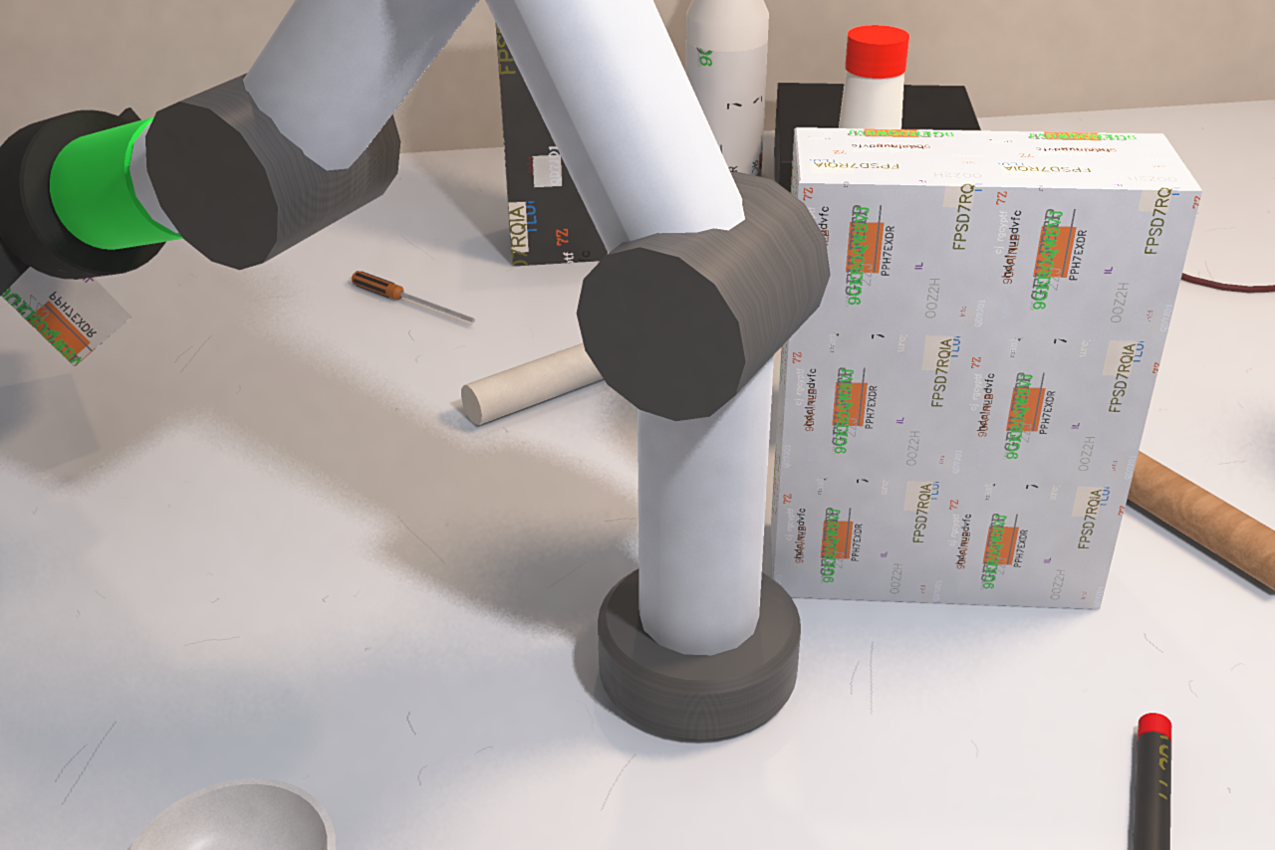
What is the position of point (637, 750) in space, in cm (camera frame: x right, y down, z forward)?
(0.0, 14.1, 57.7)

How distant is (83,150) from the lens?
1.995ft

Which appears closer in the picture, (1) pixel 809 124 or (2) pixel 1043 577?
(2) pixel 1043 577

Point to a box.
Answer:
[973, 361]

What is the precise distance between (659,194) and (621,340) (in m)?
0.056

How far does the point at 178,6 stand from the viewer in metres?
1.042

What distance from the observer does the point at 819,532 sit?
0.634 metres

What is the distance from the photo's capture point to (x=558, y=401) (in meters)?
0.808

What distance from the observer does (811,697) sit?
0.602m

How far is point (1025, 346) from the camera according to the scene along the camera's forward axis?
571mm

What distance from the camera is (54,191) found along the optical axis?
0.620 meters

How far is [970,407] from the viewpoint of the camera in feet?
1.934

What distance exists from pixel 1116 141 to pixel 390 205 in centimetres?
62.3

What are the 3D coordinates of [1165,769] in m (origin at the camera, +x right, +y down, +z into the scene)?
(0.217, 0.142, 0.549)

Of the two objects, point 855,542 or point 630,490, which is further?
point 630,490

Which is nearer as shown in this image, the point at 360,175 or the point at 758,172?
the point at 360,175

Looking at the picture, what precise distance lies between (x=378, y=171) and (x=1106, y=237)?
0.984ft

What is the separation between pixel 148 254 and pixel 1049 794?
1.607ft
